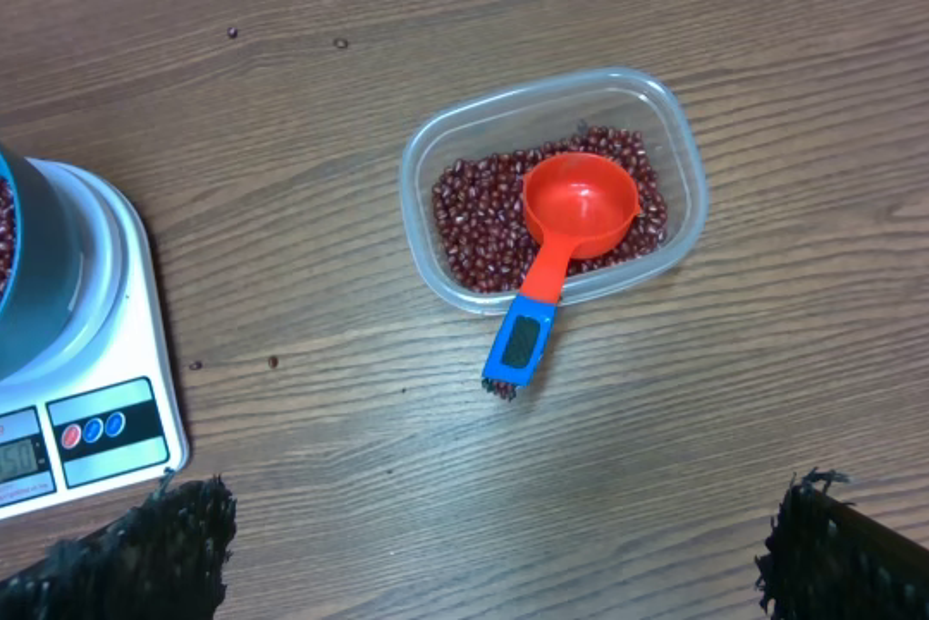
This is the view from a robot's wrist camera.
> What distance is the scale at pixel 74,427 from the camera at, in inches?
13.5
> In this wrist-cam shot, is the bowl at pixel 534,112 on the left or the right side of the fingers?
right
> From the wrist camera, does the scale show up left or right of the gripper?
left
> How far must you still advance to be level with the bowl at pixel 534,112, in inches?
10.4
> For the bowl at pixel 534,112, give the up-or-down offset from the gripper's boresight in the wrist image. Measure in inches. Count up as positive.
1.6
